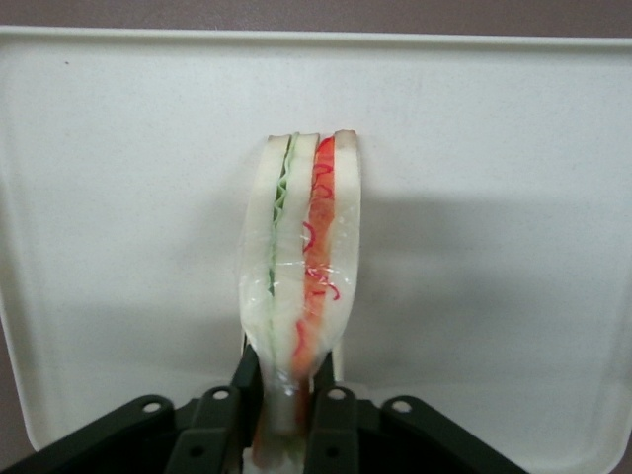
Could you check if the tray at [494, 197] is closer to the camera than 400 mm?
yes
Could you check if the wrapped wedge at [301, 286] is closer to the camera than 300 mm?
yes
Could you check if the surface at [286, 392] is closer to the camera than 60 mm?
no
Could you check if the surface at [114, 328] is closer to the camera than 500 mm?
yes
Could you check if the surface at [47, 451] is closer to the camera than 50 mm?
no
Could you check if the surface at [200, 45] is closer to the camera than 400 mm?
yes
